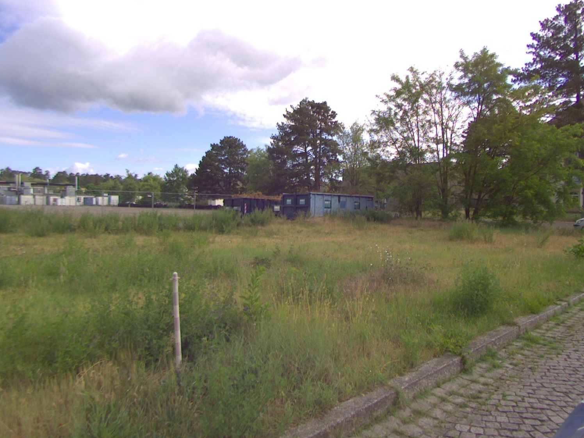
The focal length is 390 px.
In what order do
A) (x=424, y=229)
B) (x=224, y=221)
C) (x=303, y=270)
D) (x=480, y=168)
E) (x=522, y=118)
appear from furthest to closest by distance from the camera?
(x=480, y=168), (x=522, y=118), (x=424, y=229), (x=224, y=221), (x=303, y=270)

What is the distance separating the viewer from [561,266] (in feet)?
26.9

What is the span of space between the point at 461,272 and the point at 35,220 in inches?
578

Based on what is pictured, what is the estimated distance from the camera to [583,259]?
9.10 metres

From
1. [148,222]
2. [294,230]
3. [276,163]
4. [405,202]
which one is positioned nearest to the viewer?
[148,222]

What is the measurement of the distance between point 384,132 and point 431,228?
25.7 ft

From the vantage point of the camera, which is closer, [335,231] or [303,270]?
[303,270]

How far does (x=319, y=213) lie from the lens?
920 inches

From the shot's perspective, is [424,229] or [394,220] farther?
[394,220]

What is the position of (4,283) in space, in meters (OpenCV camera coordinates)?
(-4.26, 0.92, 5.67)

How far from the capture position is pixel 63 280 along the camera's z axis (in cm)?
611

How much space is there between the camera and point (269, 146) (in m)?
61.9

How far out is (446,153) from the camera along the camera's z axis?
24.7m

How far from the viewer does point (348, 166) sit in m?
57.1

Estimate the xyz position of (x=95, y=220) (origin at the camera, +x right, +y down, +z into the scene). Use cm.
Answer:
(-708, 5, 1378)

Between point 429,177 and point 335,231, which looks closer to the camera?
point 335,231

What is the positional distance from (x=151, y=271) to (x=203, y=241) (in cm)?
509

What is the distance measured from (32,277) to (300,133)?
6204cm

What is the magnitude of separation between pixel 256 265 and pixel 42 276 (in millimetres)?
3819

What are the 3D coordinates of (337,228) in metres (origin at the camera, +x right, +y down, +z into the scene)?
(2.15, 0.45, 18.44)

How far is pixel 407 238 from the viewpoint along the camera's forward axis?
15306mm

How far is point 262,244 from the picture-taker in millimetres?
12377

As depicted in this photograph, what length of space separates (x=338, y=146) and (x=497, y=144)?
39857 millimetres
